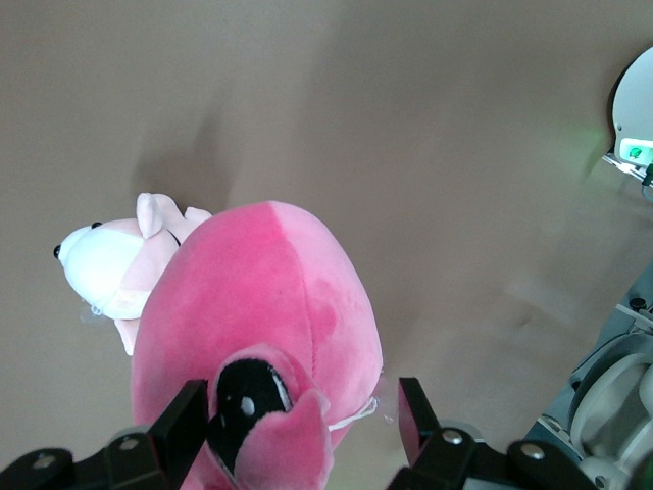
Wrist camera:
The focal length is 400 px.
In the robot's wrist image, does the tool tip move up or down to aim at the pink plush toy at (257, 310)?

up

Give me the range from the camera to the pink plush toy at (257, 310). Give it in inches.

6.1 in

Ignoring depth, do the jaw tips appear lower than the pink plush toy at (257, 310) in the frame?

yes

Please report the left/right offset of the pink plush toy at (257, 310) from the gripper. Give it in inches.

0.7 in left

